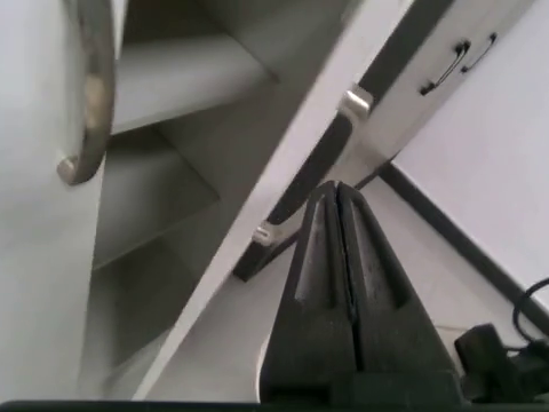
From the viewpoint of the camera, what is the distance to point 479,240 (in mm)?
1086

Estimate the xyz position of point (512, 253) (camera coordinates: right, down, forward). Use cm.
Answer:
(71.0, 14.1, 104.7)

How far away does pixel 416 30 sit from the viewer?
395mm

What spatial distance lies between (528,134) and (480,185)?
0.620ft

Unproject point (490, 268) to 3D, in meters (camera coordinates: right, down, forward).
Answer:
(0.655, 0.190, 1.075)

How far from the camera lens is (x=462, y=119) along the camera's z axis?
988 millimetres

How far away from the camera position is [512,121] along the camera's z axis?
3.084ft

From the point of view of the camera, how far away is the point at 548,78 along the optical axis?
0.849 meters

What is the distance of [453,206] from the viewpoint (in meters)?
1.103

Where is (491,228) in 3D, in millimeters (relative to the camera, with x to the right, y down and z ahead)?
(650, 67, 1063)

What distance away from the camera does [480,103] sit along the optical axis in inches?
37.25

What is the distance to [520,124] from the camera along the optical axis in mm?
932

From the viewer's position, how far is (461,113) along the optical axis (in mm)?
992
